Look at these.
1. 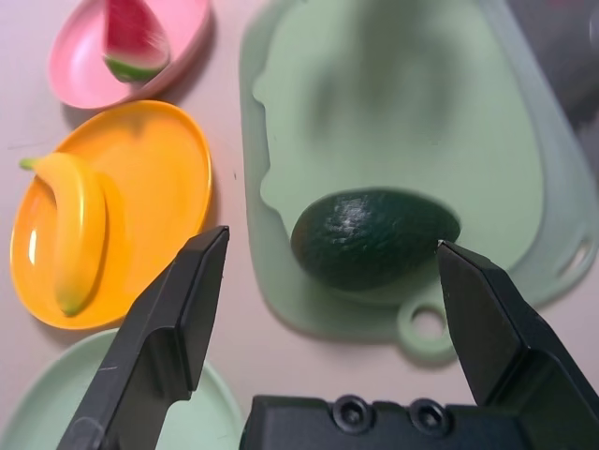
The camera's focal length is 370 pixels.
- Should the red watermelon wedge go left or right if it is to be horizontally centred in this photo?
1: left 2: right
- 2
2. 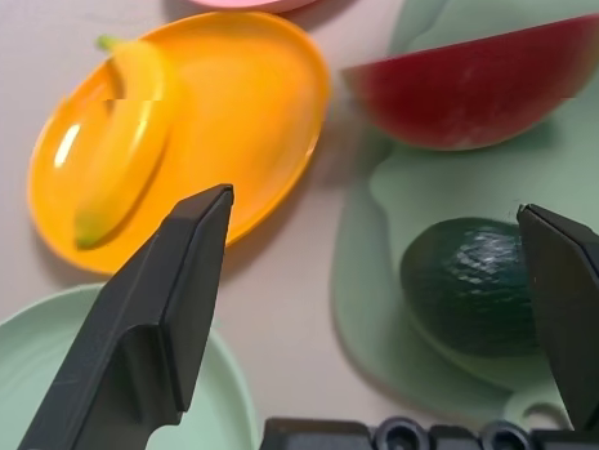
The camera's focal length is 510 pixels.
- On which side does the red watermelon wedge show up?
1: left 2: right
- 2
